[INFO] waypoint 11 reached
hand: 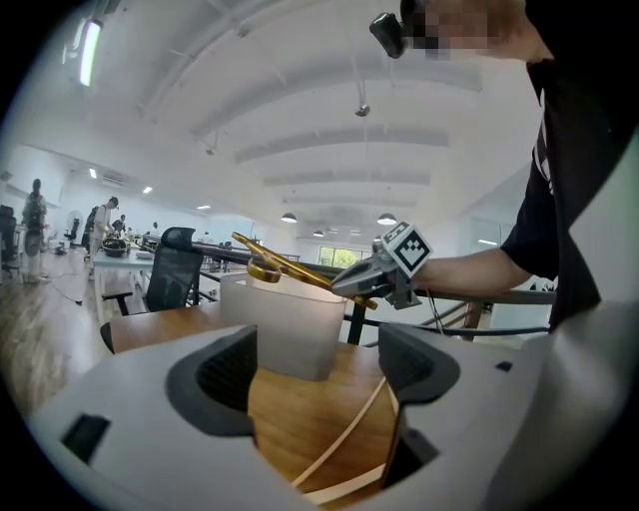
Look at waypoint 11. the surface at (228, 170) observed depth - 3.72 meters
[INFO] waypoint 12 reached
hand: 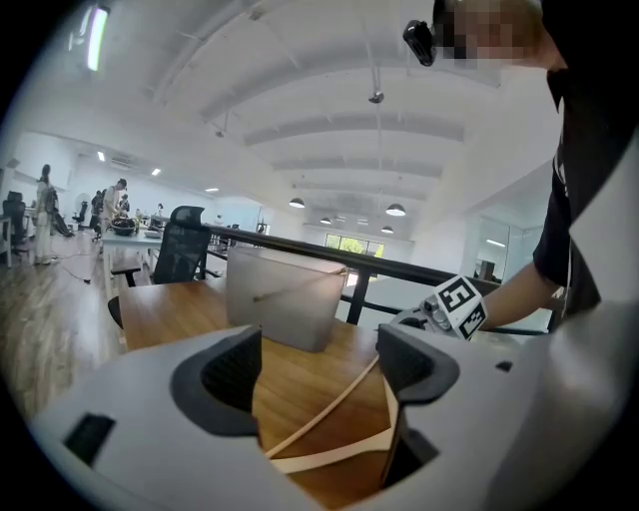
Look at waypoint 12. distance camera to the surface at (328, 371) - 0.31 meters
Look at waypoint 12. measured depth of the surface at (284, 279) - 0.36 meters
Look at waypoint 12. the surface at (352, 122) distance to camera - 2.57 meters
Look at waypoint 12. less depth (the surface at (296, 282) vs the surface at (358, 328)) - The surface at (296, 282)
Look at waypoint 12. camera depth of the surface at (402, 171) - 3.56 meters
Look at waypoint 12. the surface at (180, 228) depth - 0.91 meters
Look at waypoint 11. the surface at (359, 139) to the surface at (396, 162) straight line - 1.21 meters
